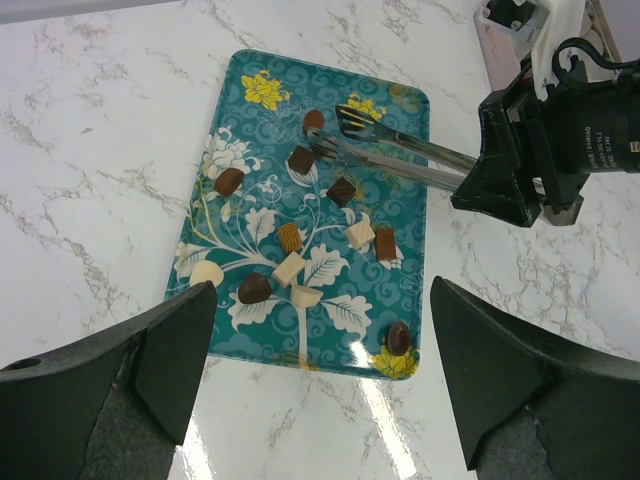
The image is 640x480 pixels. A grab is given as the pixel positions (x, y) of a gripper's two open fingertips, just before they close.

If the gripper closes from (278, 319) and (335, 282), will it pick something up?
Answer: Yes

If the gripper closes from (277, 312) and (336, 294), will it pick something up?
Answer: Yes

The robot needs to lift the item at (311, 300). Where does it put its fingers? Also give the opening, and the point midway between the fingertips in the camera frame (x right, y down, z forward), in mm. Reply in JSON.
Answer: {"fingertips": [[293, 327], [315, 269]], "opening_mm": 67, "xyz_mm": [-22, 60, 417]}

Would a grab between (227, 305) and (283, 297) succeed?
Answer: Yes

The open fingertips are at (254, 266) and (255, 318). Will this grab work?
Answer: Yes

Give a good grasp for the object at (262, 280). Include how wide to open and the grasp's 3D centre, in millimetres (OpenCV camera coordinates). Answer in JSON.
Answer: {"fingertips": [[243, 265], [265, 318]], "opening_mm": 61, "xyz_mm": [-74, 53, 410]}

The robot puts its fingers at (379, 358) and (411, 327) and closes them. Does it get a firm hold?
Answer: Yes

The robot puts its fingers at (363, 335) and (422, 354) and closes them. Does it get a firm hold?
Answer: No

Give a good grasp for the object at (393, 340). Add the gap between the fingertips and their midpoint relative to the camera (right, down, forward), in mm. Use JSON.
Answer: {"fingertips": [[393, 369], [396, 311]], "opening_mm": 61, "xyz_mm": [74, 106, 420]}

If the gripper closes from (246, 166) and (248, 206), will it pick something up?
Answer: No

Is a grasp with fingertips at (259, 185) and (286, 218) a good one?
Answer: No

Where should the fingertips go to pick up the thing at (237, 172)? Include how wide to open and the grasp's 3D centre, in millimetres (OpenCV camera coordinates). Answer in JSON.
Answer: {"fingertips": [[217, 173], [243, 197]], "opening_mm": 42, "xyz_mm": [-108, -63, 445]}

